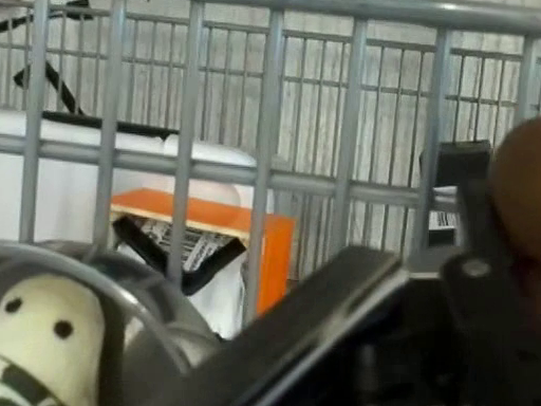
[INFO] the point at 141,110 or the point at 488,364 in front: the point at 488,364
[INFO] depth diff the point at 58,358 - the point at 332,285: 6.9 cm
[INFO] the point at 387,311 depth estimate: 12.6 cm
